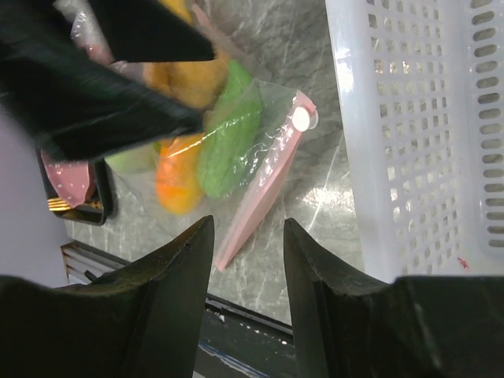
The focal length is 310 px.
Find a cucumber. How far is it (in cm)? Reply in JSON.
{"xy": [235, 117], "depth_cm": 26.0}
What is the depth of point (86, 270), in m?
0.630
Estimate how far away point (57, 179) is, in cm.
60.2
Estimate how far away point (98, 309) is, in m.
0.047
